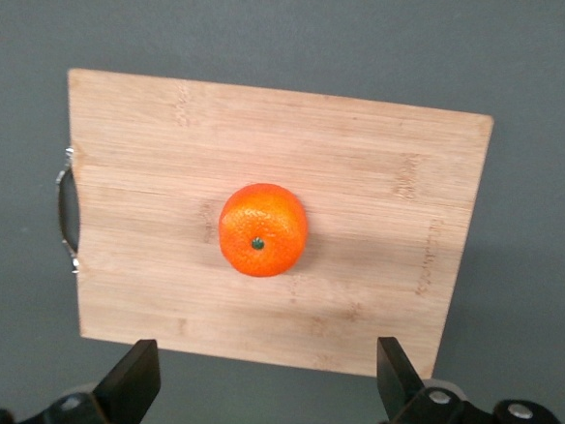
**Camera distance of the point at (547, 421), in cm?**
9.1 cm from the camera.

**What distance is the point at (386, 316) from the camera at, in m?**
Around 0.324 m.

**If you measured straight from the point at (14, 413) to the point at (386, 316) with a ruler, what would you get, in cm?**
I get 40.0 cm.

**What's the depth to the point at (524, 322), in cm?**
Roughly 33.0 cm from the viewpoint.

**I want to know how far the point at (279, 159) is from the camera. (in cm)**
30.0 cm, roughly.

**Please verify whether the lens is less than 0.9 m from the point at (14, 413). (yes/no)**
Yes.

